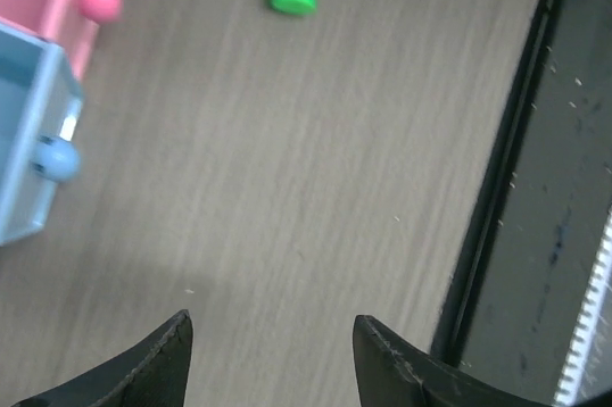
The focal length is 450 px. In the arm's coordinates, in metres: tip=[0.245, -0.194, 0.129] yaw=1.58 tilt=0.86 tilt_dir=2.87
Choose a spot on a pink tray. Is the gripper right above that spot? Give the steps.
Pink tray: at (51, 15)
Where the gripper would land: (216, 287)
Offset right in the image ≈ -0.071 m
Offset up in the image ≈ 0.107 m
Image right, in the arm's axes = (cos(yaw), sin(yaw)) = (cos(1.58), sin(1.58)) = (-0.009, 1.000)
Image up, in the arm's axes = (-sin(yaw), cos(yaw)) = (-1.000, -0.009)
Move = offset right × image right + offset up × image up = -0.071 × (-0.009, 1.000) + 0.107 × (-1.000, -0.009) = (-0.106, -0.072) m
Goal = tip + move = (0.245, -0.194) + (-0.106, -0.072) = (0.139, -0.266) m
Length of the move = √((-0.106)² + (-0.072)²) = 0.128 m
Lined up (within 0.02 m)? 0.128 ≥ 0.02, so no
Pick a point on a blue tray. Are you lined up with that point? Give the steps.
Blue tray: at (1, 89)
Where the gripper would land: (216, 287)
Offset right in the image ≈ -0.105 m
Offset up in the image ≈ 0.100 m
Image right, in the arm's axes = (cos(yaw), sin(yaw)) = (cos(1.58), sin(1.58)) = (-0.009, 1.000)
Image up, in the arm's axes = (-sin(yaw), cos(yaw)) = (-1.000, -0.009)
Move = offset right × image right + offset up × image up = -0.105 × (-0.009, 1.000) + 0.100 × (-1.000, -0.009) = (-0.099, -0.106) m
Goal = tip + move = (0.245, -0.194) + (-0.099, -0.106) = (0.146, -0.300) m
Length of the move = √((-0.099)² + (-0.106)²) = 0.145 m
Lined up (within 0.02 m)? 0.145 ≥ 0.02, so no
